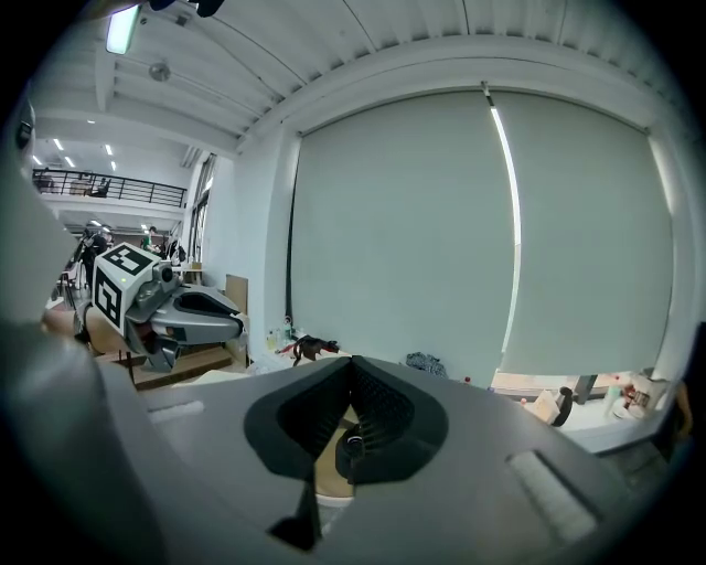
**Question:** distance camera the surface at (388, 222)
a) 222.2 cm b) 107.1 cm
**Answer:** b

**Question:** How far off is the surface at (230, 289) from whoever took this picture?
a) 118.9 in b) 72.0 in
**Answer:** b

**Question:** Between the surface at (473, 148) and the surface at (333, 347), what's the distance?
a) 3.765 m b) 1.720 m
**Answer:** b

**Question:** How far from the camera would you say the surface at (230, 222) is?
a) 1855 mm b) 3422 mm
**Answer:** a

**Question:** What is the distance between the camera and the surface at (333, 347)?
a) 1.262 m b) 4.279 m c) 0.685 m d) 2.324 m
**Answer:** a

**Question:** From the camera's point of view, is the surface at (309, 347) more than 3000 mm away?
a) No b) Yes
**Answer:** a

